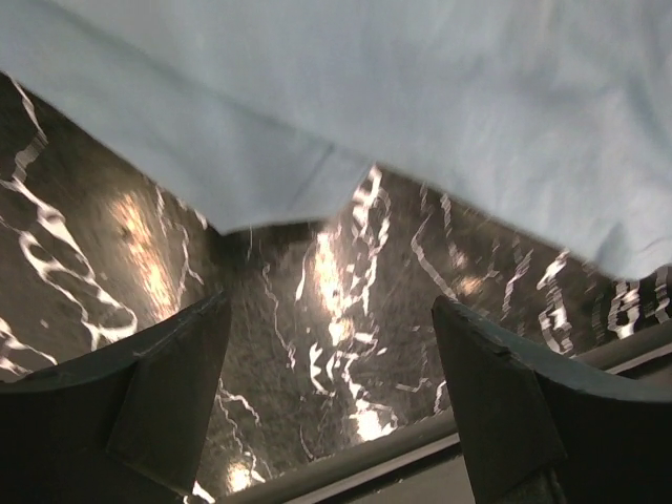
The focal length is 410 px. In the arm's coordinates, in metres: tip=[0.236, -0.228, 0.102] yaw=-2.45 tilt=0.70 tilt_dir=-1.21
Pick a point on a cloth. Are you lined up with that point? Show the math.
Cloth: at (528, 107)
Where the gripper would land if lowered straight down: (291, 255)
Offset right in the picture ≈ 0.134 m
Offset up in the picture ≈ 0.086 m
Picture right, in the arm's axes = (cos(yaw), sin(yaw)) = (cos(-2.45), sin(-2.45)) = (-0.770, -0.638)
Picture up, in the arm's axes = (-sin(yaw), cos(yaw)) = (0.638, -0.770)
Move = offset right × picture right + offset up × picture up = 0.134 × (-0.770, -0.638) + 0.086 × (0.638, -0.770) = (-0.048, -0.152) m
New position = tip + move = (0.236, -0.228) + (-0.048, -0.152) = (0.188, -0.380) m
Distance to move = √((-0.048)² + (-0.152)²) = 0.159 m
Lined up (within 0.02 m)? 0.159 ≥ 0.02, so no
